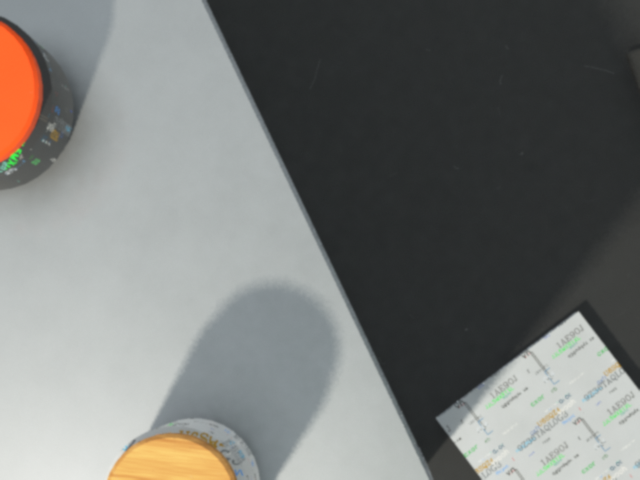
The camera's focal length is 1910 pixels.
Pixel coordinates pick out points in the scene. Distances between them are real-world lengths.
As the crow flies, the spot at [146, 450] to the spot at [140, 195] is 183 mm.
Comparing the spot at [146, 450] with the spot at [505, 348], the nearer to the camera is the spot at [146, 450].
Comparing how far the spot at [415, 454] and the spot at [313, 165] are from the camera, the nearer is the spot at [415, 454].
The spot at [140, 195] has a depth from the camera of 1057 mm.
Straight-line distance, the spot at [313, 165] to the spot at [283, 431]: 519 mm.
Of the spot at [283, 431] and the spot at [542, 427], the one in front from the camera's view is the spot at [283, 431].
